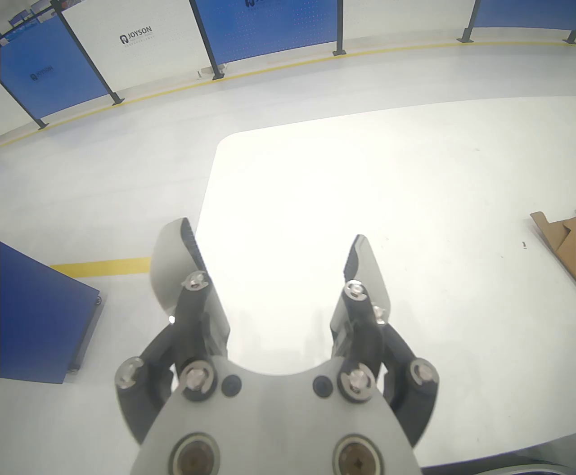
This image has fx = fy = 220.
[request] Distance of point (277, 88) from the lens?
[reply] approx. 2210 millimeters
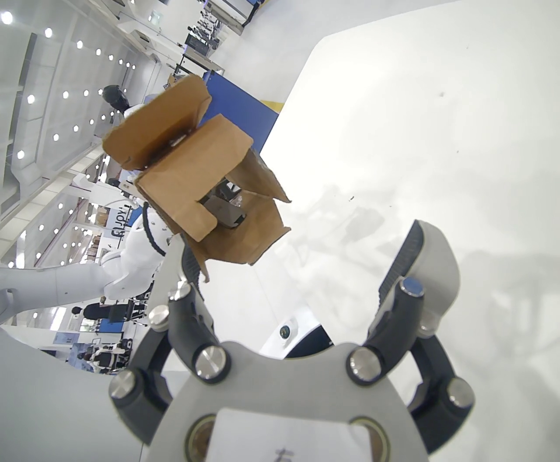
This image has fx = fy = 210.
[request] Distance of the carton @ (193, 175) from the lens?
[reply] approx. 146 millimeters
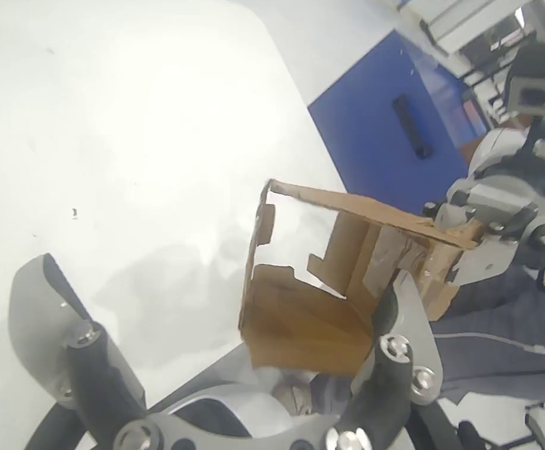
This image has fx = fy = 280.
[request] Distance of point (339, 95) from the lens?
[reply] approx. 726 millimeters
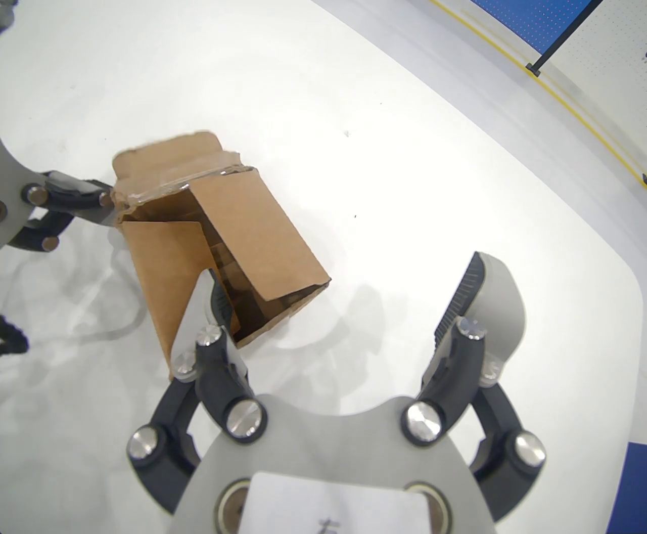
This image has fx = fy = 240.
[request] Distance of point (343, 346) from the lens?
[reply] approx. 193 millimeters
